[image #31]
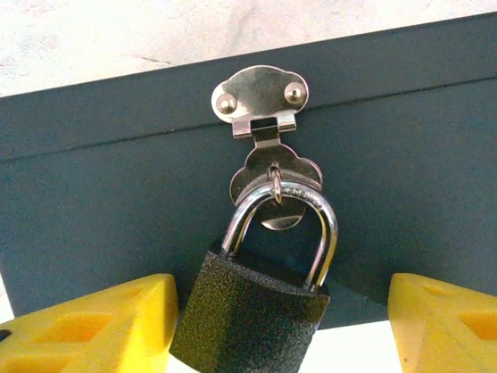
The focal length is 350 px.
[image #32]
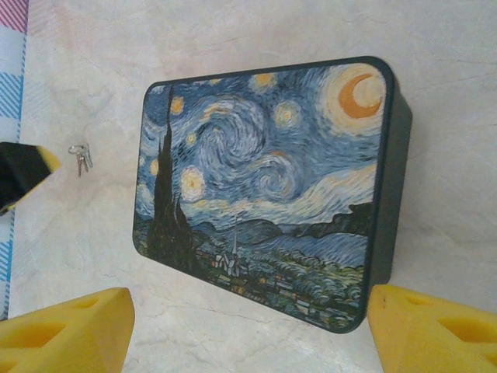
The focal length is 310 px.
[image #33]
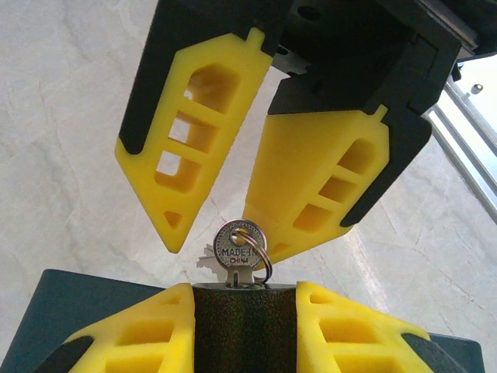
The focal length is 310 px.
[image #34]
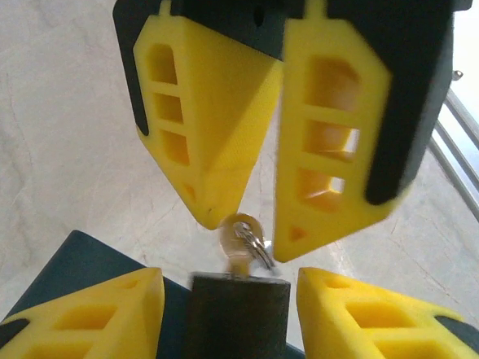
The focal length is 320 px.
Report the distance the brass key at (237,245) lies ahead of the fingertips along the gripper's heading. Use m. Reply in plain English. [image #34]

The forward distance from the fingertips along the gripper's pointing direction to the brass key at (237,245) is 0.013 meters.

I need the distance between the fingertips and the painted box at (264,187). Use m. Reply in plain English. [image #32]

The painted box at (264,187) sits 0.081 meters from the gripper's fingertips.

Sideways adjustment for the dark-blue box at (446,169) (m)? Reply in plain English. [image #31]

The lateral shift required before the jaws line up with the dark-blue box at (446,169) is 0.044 meters right.

